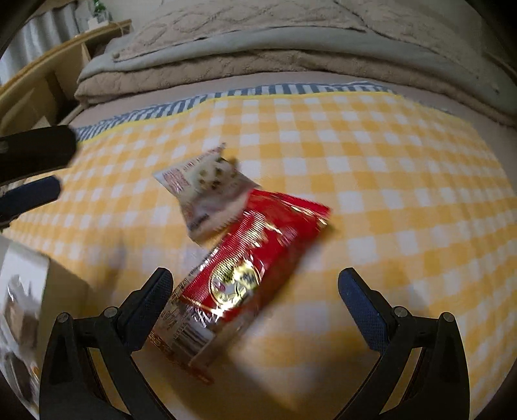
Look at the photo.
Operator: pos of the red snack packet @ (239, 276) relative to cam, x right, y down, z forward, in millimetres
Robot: (-7, 35, 103)
